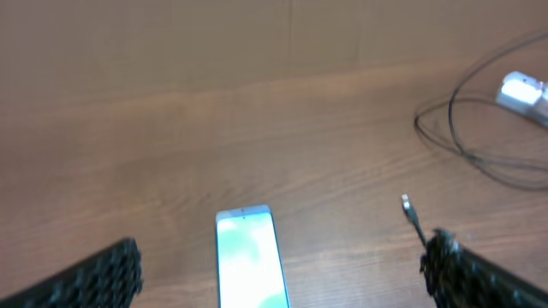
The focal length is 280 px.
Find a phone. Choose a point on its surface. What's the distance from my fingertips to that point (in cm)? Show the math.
Where the fingertips would meet: pixel (271, 253), depth ≈ 9.5 cm
Phone: pixel (252, 278), depth ≈ 32.1 cm
Ahead = object depth - fingertip depth = 32.1 - 9.5 = 22.6 cm
Right of the fingertips ≈ -2.5 cm
Down from the fingertips ≈ 10.9 cm
Straight-line distance = sqrt(ahead^2 + right^2 + down^2) = sqrt(22.6^2 + (-2.5)^2 + 10.9^2) = 25.2 cm
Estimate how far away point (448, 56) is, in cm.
63.9
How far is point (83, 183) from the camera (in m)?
0.417
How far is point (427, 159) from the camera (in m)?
0.439
